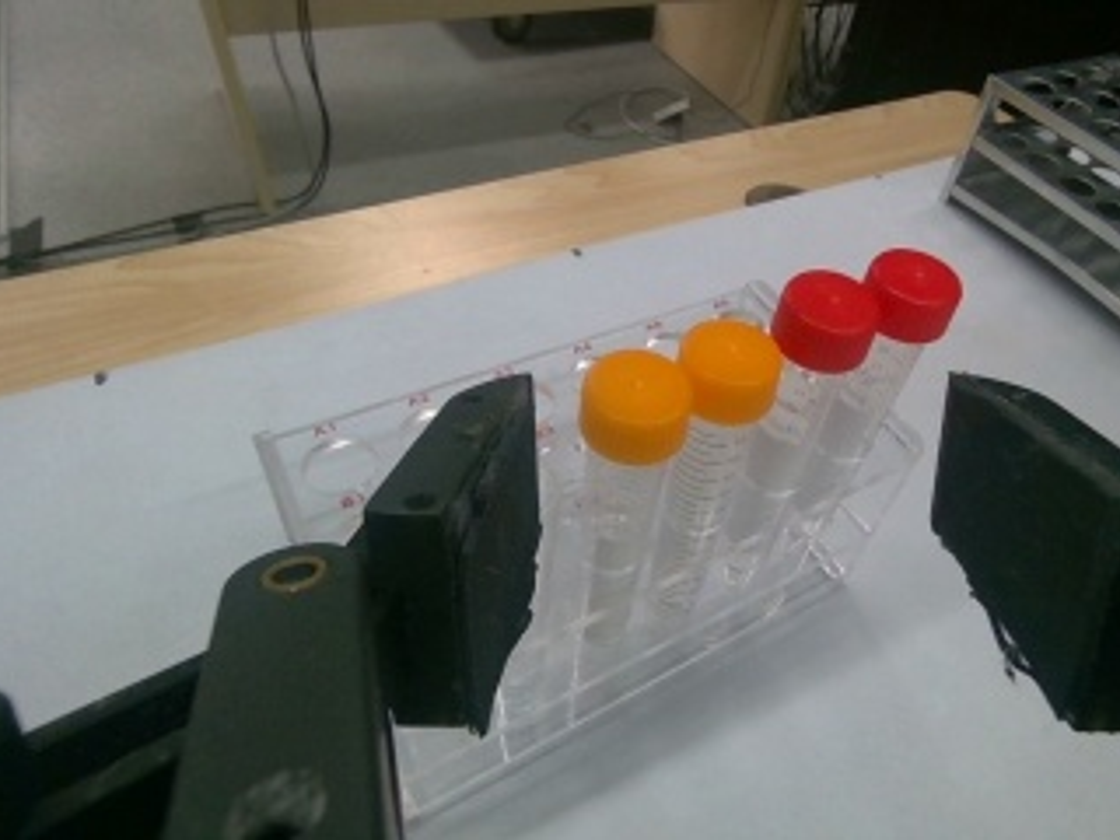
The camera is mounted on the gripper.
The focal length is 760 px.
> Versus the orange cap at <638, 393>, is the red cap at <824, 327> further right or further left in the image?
Right.
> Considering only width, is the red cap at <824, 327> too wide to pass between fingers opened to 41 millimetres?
No.
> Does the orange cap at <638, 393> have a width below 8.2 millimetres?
No.
